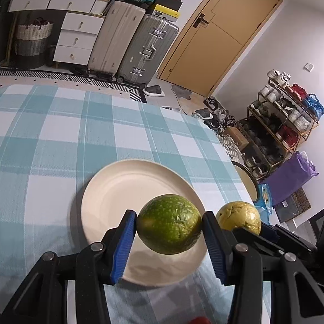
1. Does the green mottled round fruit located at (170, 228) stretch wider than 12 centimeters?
nope
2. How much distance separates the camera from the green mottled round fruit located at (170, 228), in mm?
The depth is 112 millimeters.
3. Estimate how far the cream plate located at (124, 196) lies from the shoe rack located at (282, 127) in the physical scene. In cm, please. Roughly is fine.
Roughly 183 centimeters.
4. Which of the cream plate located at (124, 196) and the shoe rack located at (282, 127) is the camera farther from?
The farther one is the shoe rack.
